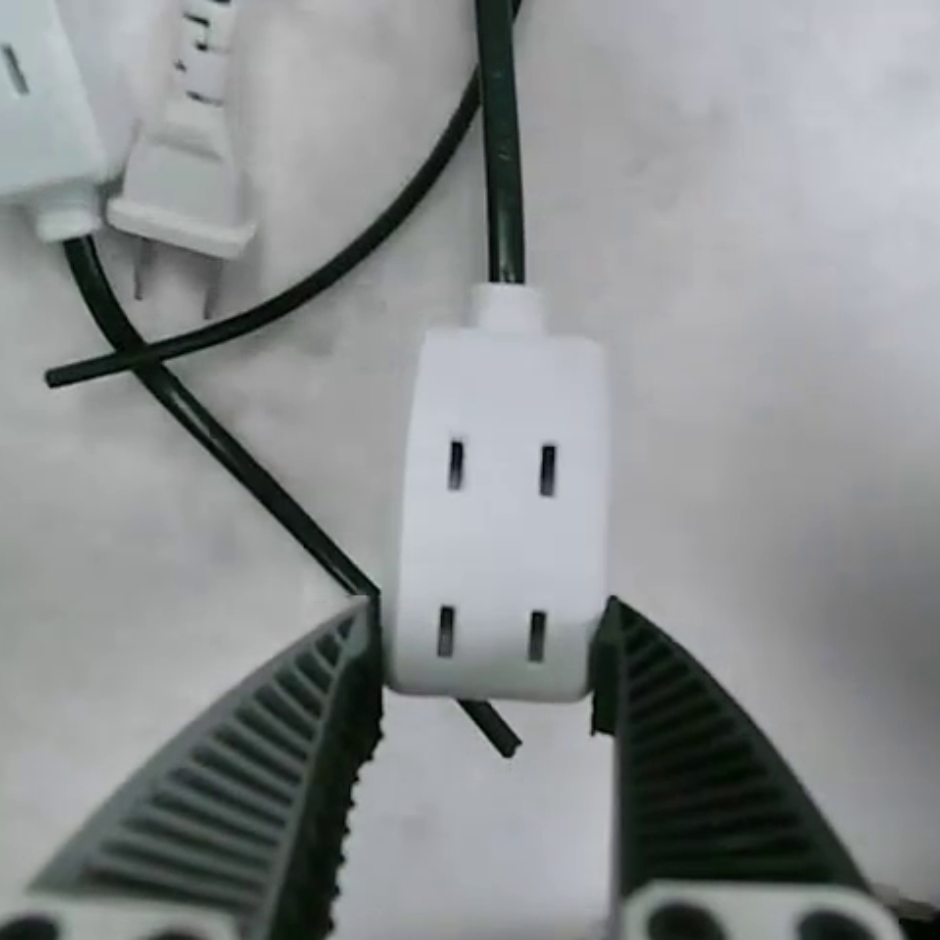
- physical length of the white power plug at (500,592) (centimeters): 5.5
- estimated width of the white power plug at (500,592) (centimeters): 2.6
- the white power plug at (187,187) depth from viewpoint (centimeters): 14.6
